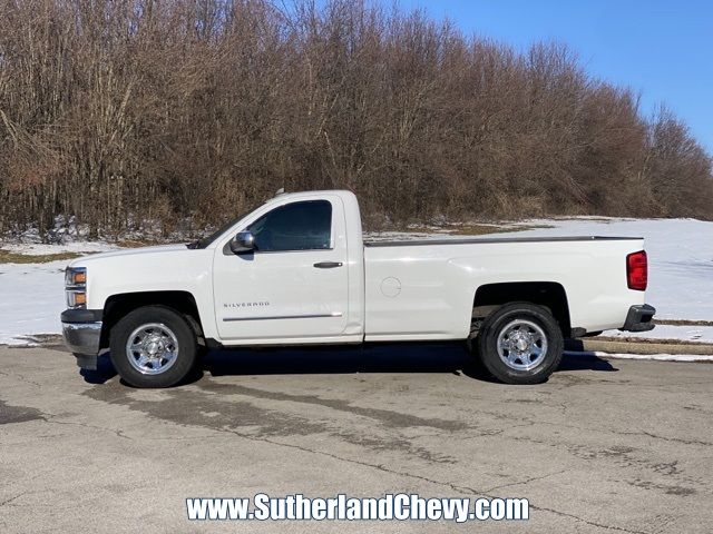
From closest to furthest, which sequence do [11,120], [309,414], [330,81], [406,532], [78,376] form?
[406,532] → [309,414] → [78,376] → [11,120] → [330,81]

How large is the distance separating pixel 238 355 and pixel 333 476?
4993mm

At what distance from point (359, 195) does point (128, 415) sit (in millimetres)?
29627

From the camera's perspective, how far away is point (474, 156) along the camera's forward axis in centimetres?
4303

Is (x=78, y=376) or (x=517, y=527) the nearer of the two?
(x=517, y=527)

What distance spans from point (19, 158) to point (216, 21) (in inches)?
504

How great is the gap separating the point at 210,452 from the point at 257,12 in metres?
30.5

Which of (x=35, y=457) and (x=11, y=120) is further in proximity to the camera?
(x=11, y=120)

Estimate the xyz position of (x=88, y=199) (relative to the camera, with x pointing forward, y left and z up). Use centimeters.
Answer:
(2688, 927, 233)

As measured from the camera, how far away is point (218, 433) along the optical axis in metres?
6.33

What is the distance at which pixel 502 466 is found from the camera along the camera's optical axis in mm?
5406

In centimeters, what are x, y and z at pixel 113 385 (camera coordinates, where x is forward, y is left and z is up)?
(827, 259, -126)

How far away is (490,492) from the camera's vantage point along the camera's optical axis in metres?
4.89

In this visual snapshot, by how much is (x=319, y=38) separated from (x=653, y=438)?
32.4 m

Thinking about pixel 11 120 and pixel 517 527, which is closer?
pixel 517 527

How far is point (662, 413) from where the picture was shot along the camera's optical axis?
6910mm

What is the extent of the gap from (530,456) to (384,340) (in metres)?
2.64

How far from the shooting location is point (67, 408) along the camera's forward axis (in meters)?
7.27

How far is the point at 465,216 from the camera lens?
4238 centimetres

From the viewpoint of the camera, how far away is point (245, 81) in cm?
3123

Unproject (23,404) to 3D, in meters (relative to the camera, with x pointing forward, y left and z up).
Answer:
(7.45, 3.19, -1.32)

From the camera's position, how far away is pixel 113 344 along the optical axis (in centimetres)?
789

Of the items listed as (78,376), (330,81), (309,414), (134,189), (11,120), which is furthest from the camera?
(330,81)
